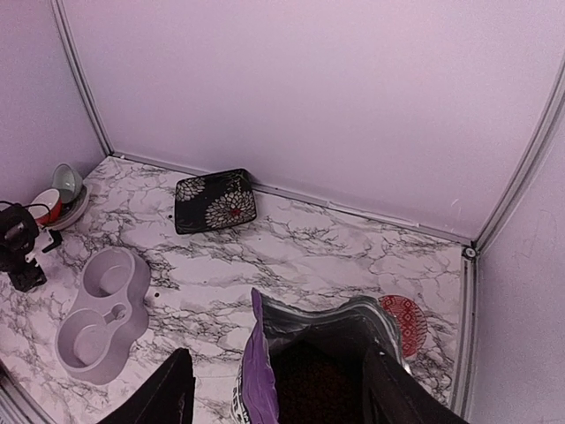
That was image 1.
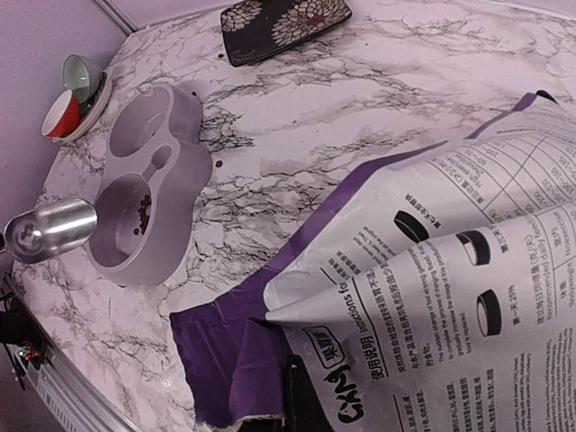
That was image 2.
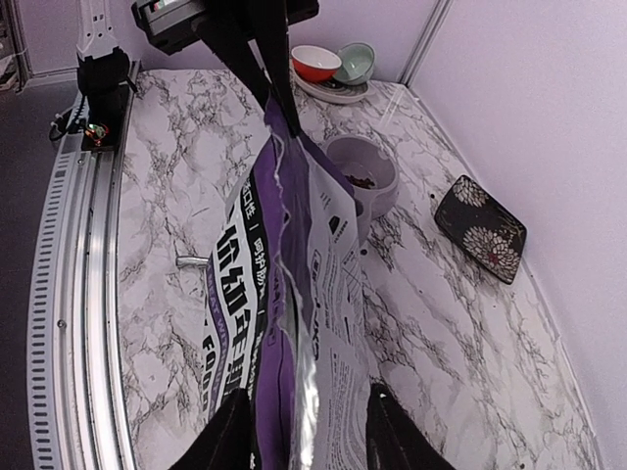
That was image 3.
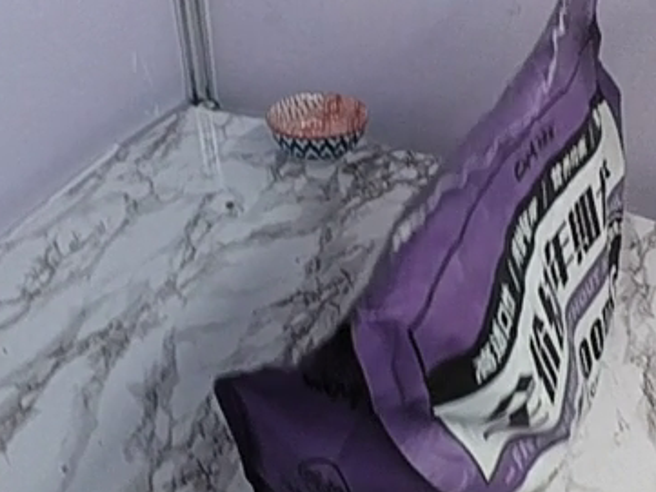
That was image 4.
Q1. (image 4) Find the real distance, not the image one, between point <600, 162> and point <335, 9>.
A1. 56.6 centimeters

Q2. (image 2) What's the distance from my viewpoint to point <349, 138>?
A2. 32.5 centimeters

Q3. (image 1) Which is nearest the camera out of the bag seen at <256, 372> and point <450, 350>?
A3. The bag seen at <256, 372>

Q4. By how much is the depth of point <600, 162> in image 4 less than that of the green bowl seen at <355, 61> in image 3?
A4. 48.0 centimeters

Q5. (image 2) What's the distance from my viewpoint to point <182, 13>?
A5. 60.8 centimeters

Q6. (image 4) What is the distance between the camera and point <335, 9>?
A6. 74.8 centimeters

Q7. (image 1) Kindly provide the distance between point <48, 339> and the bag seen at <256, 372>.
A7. 58.8 centimeters

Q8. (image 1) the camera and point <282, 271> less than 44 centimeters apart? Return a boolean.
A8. False

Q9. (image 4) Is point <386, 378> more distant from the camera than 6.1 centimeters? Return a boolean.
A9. True

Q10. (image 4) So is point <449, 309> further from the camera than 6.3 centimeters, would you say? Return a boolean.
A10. True

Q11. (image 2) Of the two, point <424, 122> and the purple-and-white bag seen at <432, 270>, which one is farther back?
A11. Point <424, 122>

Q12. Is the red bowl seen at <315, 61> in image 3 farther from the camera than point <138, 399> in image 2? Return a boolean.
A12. True

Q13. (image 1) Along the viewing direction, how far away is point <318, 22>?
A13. 47.1 centimeters

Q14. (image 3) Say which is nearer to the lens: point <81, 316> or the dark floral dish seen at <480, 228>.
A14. Point <81, 316>

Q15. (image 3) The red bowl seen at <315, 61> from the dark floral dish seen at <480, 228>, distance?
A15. 52.2 centimeters

